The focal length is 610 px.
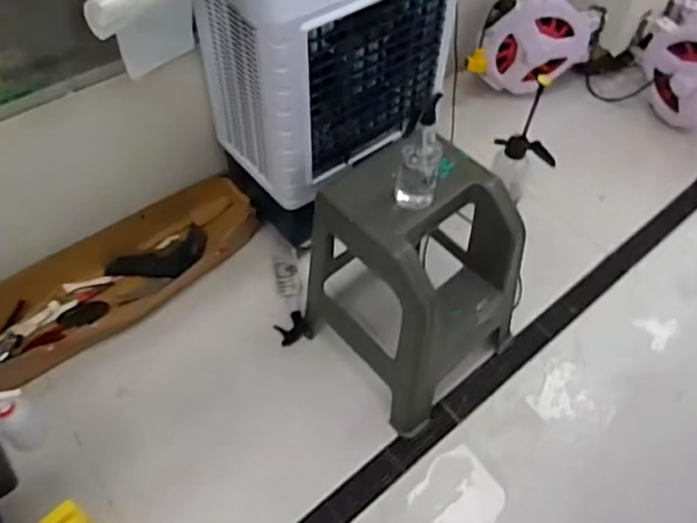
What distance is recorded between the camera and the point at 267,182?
170.5 centimetres

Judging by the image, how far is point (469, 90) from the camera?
7.982ft

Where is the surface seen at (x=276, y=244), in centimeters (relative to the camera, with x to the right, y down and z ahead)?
(-23.0, -6.3, 194.6)

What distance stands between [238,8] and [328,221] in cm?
52.9

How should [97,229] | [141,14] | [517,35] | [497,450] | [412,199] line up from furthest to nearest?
1. [517,35]
2. [97,229]
3. [497,450]
4. [412,199]
5. [141,14]

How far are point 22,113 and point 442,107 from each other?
1217 millimetres

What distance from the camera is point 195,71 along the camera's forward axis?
1.69 meters

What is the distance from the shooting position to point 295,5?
1.22 meters

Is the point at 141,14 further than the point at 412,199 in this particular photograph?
No

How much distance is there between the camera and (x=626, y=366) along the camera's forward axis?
80.98 inches

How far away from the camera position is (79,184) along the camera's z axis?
1801mm

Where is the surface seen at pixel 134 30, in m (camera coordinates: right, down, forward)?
(-0.407, -0.441, 1.111)

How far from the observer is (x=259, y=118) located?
157.3 cm

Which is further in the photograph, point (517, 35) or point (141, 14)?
point (517, 35)

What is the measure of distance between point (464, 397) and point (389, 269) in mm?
618

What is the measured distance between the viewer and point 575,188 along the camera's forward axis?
2.24 metres

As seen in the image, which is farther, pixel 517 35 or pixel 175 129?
pixel 517 35

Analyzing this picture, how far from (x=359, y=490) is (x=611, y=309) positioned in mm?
1063

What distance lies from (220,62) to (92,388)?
98.7cm

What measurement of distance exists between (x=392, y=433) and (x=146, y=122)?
3.699 feet

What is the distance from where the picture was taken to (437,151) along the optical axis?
1251 millimetres

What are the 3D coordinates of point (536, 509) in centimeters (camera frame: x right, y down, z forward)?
(49.7, 64.3, 169.7)

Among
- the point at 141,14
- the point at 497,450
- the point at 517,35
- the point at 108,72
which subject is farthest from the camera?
the point at 517,35
